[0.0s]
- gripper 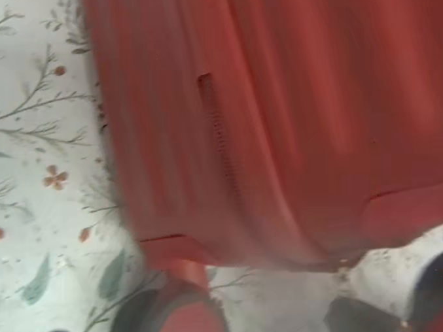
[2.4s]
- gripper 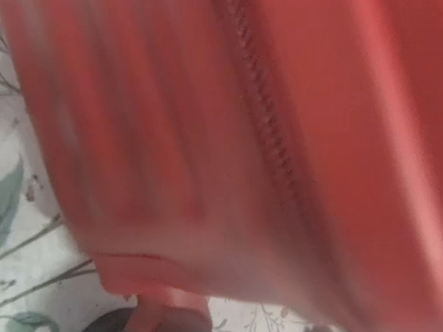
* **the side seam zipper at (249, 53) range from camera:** 8.0 cm
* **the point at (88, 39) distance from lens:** 11.7 cm
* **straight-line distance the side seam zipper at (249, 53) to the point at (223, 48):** 0.7 cm
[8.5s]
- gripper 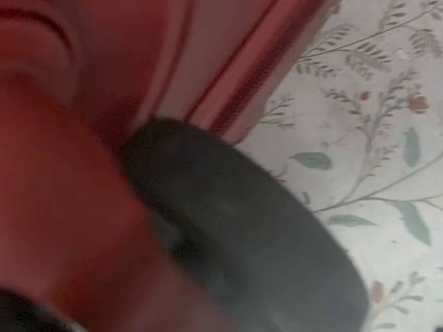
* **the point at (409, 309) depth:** 26.0 cm
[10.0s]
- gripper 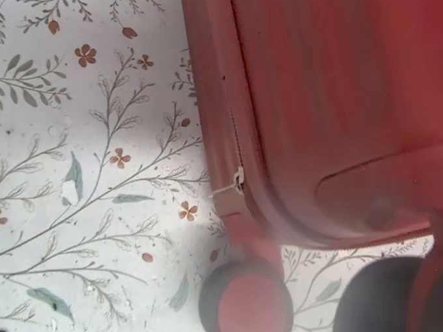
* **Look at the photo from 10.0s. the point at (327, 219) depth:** 17.8 cm
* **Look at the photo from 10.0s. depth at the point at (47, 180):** 30.2 cm
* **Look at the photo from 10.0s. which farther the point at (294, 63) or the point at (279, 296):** the point at (279, 296)
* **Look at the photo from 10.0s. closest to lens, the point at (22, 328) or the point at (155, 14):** the point at (22, 328)
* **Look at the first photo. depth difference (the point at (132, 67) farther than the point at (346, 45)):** 8.9 cm
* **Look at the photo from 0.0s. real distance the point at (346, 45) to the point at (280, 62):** 2.7 cm
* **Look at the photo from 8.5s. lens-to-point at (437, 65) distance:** 26.4 cm
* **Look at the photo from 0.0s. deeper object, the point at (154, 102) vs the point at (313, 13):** the point at (154, 102)
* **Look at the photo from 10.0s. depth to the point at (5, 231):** 29.0 cm
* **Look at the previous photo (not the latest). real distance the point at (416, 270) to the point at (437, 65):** 11.7 cm
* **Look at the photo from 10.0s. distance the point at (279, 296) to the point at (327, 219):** 13.1 cm
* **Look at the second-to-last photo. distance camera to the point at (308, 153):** 27.0 cm
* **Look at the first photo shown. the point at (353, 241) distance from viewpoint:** 16.8 cm
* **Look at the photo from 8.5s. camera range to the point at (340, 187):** 26.7 cm
